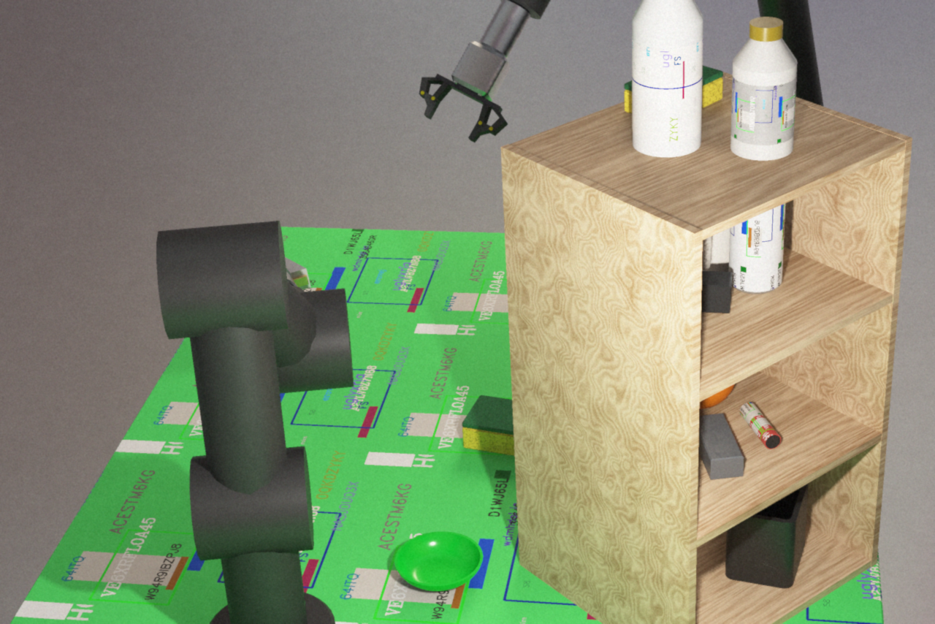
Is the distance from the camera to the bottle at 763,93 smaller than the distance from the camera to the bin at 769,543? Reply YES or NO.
YES

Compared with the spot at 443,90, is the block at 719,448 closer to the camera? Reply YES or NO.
YES

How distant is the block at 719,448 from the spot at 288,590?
around 0.5 m

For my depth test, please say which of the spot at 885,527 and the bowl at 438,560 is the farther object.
the spot at 885,527

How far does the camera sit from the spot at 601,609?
around 1.8 m

